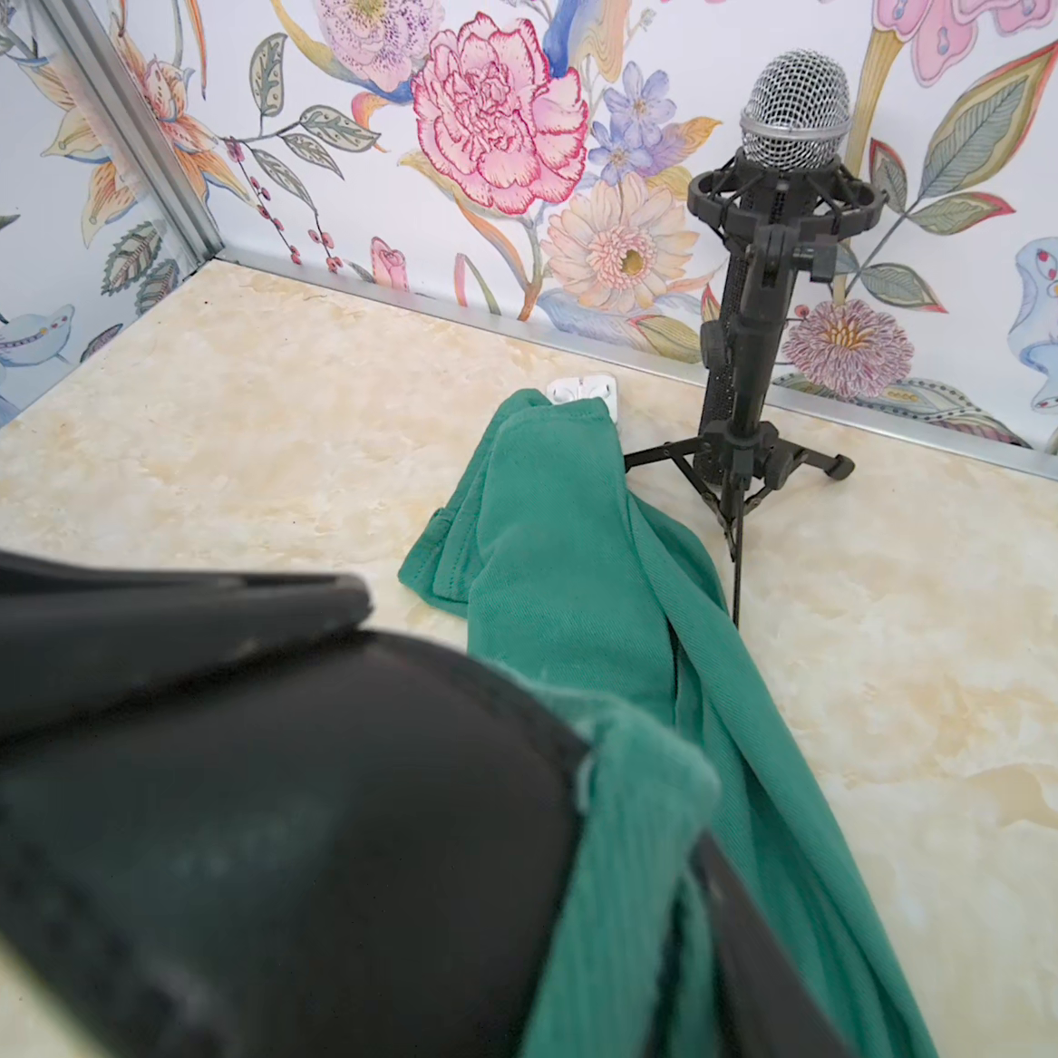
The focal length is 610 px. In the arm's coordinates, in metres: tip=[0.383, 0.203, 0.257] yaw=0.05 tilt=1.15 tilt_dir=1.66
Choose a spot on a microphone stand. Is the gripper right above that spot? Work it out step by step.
Microphone stand: at (780, 228)
Spot straight below the gripper: (625, 992)
Gap right in the image ≈ 0.082 m
Gap up in the image ≈ 0.229 m
Image right, in the arm's axes = (cos(yaw), sin(yaw)) = (cos(0.05), sin(0.05)) = (0.999, 0.050)
Image up, in the arm's axes = (-sin(yaw), cos(yaw)) = (-0.050, 0.999)
Move = gap right · image right + gap up · image up = 0.082 · (0.999, 0.050) + 0.229 · (-0.050, 0.999) = (0.070, 0.233) m
Goal = tip + move = (0.383, 0.203) + (0.070, 0.233) = (0.453, 0.436) m
Length of the move = √(0.070² + 0.233²) = 0.243 m
Lined up (within 0.02 m)? 0.243 ≥ 0.02, so no
